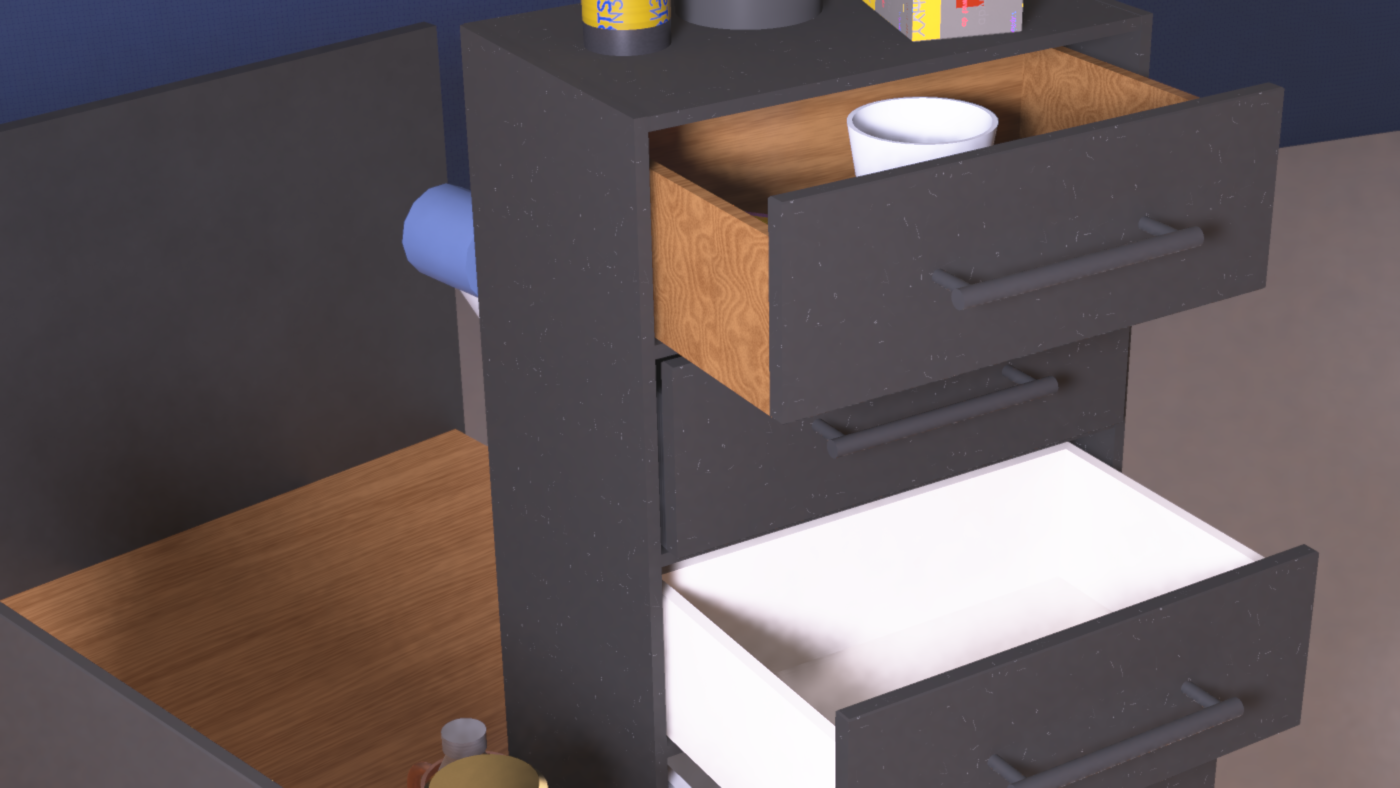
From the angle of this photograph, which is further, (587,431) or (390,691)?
(390,691)

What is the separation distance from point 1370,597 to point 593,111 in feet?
8.831

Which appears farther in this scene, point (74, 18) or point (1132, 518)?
point (74, 18)

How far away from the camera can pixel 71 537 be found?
2055 mm

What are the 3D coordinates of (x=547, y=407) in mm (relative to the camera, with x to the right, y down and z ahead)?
(-91, 8, 1342)

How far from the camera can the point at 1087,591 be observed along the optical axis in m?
1.469

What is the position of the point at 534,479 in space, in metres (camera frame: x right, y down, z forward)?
(-0.102, 0.052, 1.385)

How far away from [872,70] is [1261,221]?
0.761ft

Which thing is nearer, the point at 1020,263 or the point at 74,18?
the point at 1020,263

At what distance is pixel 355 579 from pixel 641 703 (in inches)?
30.49

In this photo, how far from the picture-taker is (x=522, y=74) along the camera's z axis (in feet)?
4.141

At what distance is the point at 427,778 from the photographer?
1.625m

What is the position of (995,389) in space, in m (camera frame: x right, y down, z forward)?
(0.176, -0.003, 1.343)

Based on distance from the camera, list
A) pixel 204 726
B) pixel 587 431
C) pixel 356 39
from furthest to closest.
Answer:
pixel 356 39 > pixel 204 726 > pixel 587 431

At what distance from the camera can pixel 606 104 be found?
1181mm

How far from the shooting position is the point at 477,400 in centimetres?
432.4

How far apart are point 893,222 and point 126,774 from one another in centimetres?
45.3

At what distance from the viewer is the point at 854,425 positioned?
129.6 cm

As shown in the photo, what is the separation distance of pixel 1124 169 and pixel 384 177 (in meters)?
1.119

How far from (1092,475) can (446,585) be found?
30.56 inches

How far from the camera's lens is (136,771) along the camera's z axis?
1053 mm

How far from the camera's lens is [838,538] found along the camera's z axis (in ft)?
4.522

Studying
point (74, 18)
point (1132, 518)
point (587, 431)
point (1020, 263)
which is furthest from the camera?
point (74, 18)
